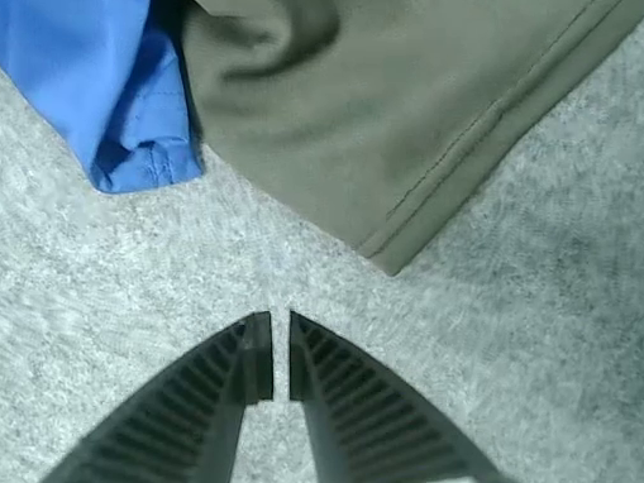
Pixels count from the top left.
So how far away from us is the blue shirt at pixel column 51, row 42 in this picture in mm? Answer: It's roughly 203 millimeters from the lens.
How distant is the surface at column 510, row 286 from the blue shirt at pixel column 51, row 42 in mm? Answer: It comes to 196 millimeters.
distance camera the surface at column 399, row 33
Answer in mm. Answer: Depth: 213 millimeters.
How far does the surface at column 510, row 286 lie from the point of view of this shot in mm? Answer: About 229 millimeters.
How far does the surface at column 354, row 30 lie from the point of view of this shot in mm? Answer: Maybe 216 millimeters.
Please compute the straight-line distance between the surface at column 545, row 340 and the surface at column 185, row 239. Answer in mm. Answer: That's roughly 150 millimeters.
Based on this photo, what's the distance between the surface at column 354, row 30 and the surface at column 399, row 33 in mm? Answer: Somewhere around 17 millimeters.
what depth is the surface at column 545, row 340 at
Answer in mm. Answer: That's 231 millimeters.
